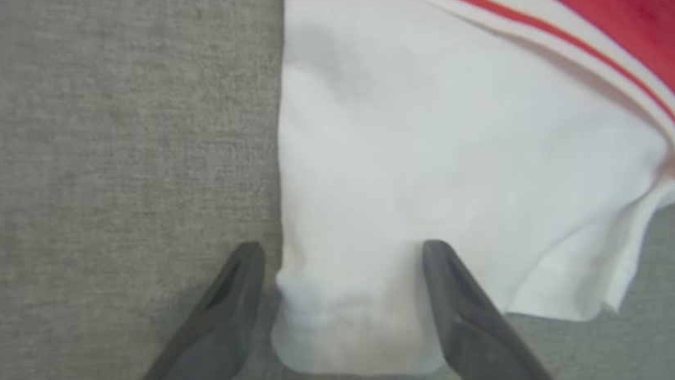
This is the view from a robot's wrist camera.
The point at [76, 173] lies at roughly 10 centimeters from the camera.
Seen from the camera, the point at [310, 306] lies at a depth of 10 centimeters.
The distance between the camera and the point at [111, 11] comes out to 11 centimeters.
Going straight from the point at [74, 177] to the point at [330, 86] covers 7 centimeters.
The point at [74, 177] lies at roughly 10 centimeters from the camera.
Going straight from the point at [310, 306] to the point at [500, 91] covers 8 centimeters.
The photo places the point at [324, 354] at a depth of 11 centimeters.
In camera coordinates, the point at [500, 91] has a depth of 12 centimeters.
